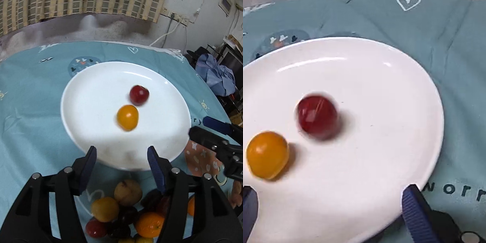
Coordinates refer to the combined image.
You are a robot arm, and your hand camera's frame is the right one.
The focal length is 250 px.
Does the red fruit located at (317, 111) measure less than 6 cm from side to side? Yes
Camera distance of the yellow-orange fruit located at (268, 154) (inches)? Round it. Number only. 8
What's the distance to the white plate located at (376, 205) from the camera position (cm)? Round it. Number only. 17
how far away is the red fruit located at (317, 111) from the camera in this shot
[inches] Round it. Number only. 8
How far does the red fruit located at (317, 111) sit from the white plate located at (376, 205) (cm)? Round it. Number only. 9
